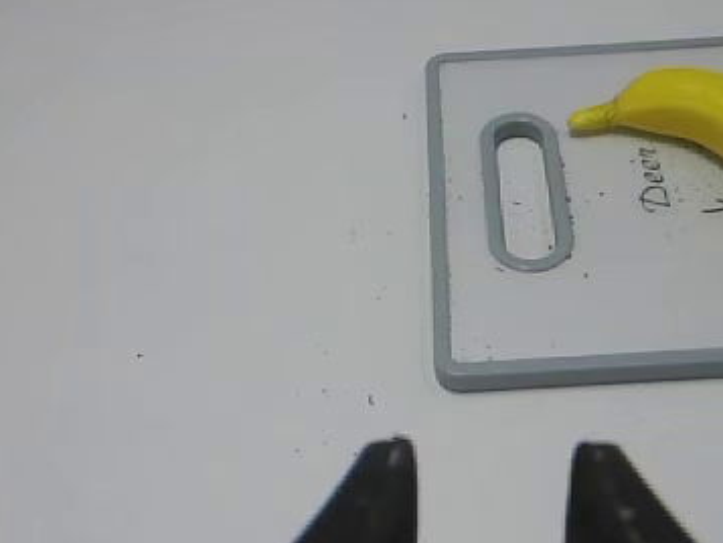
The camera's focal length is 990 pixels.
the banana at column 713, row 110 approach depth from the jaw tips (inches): 14
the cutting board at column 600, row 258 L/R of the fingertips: right
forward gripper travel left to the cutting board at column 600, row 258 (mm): 315
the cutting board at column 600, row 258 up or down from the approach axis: down
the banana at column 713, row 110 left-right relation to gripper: right
